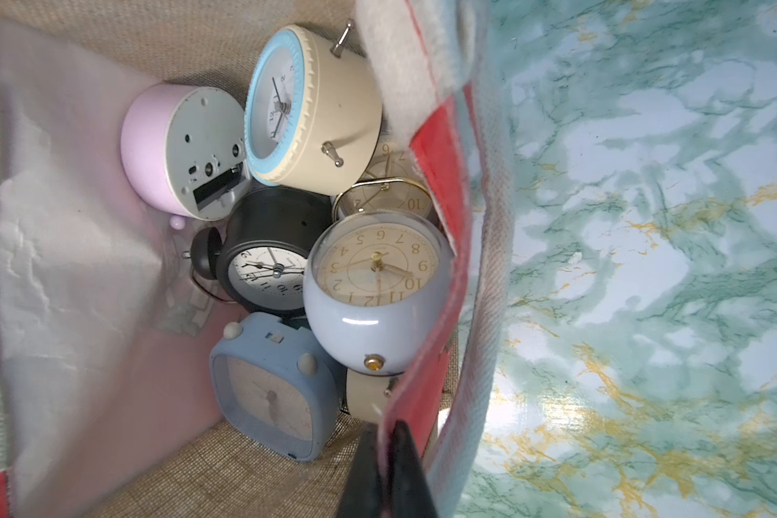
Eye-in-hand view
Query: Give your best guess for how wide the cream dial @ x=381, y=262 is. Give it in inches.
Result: 2.6
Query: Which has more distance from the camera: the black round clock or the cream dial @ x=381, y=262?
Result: black round clock
